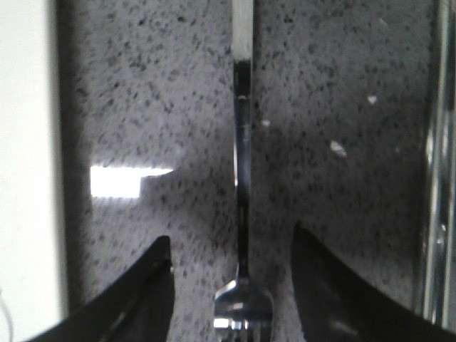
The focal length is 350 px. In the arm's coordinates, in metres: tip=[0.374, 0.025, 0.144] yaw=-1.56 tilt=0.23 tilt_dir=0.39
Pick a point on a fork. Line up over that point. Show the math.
Fork: at (242, 214)
Going straight down, the gripper lands at: (239, 228)
Error right in the picture ≈ 0.001 m
Error up in the picture ≈ 0.006 m
Picture right, in the arm's axes = (cos(yaw), sin(yaw)) = (cos(-1.56), sin(-1.56)) = (0.011, -1.000)
Picture up, in the arm's axes = (-sin(yaw), cos(yaw)) = (1.000, 0.011)
Move = error right * picture right + error up * picture up = 0.001 * (0.011, -1.000) + 0.006 * (1.000, 0.011) = (0.006, -0.001) m
Goal = tip + move = (0.374, 0.025) + (0.006, -0.001) = (0.380, 0.024) m
Distance to move = sqrt(0.006^2 + (-0.001)^2) = 0.006 m
Lined up before the move (within 0.02 m)? 0.006 < 0.02, so yes
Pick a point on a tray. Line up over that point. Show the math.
Tray: at (25, 142)
Going straight down, the gripper lands at: (239, 228)
Error right in the picture ≈ -0.089 m
Error up in the picture ≈ 0.038 m
Picture right, in the arm's axes = (cos(yaw), sin(yaw)) = (cos(-1.56), sin(-1.56)) = (0.011, -1.000)
Picture up, in the arm's axes = (-sin(yaw), cos(yaw)) = (1.000, 0.011)
Move = error right * picture right + error up * picture up = -0.089 * (0.011, -1.000) + 0.038 * (1.000, 0.011) = (0.037, 0.089) m
Goal = tip + move = (0.374, 0.025) + (0.037, 0.089) = (0.411, 0.114) m
Distance to move = sqrt(0.037^2 + 0.089^2) = 0.096 m
Lined up before the move (within 0.02 m)? 0.096 >= 0.02, so no
